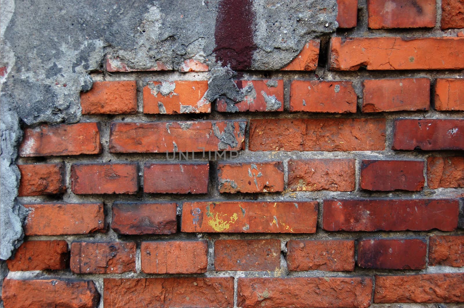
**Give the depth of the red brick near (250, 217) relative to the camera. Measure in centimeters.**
61.0 cm

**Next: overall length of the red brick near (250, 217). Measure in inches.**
9.3 in

